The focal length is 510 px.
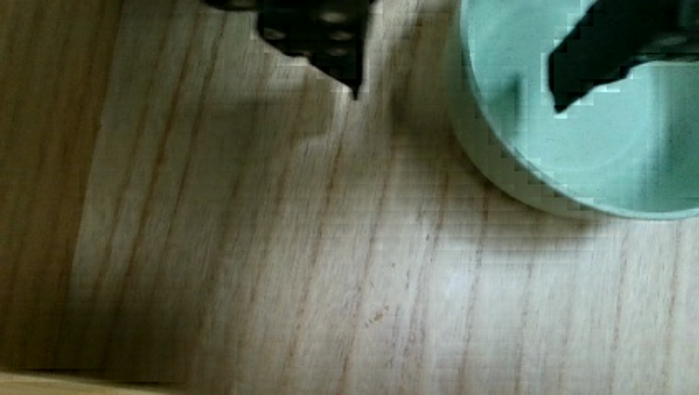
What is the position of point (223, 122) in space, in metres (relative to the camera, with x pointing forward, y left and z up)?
(0.199, 0.052, 0.027)

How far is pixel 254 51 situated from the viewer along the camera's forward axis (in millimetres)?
203

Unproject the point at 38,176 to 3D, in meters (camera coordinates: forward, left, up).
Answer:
(0.161, 0.101, 0.005)

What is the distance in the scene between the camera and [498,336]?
19.4 cm

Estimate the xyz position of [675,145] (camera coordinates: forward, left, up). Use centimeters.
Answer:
(19.7, -12.3, 1.8)

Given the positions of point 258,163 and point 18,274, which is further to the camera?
point 258,163

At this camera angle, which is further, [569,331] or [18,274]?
[569,331]

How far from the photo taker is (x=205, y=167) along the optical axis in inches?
7.71

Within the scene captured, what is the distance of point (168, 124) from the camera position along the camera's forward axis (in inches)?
7.77

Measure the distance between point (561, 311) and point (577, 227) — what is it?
3.3 centimetres

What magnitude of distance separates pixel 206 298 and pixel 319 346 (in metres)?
0.045

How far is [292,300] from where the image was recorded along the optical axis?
191mm

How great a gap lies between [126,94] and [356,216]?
0.331 ft

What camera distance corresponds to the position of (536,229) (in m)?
0.200

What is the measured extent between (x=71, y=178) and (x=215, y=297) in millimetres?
66

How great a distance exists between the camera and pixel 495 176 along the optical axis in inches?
7.17

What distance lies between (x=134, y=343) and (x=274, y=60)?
119 mm

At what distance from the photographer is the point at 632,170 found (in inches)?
7.81

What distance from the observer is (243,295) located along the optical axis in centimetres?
19.0

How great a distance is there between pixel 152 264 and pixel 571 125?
17.0 centimetres

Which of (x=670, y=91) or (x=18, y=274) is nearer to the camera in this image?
(x=18, y=274)
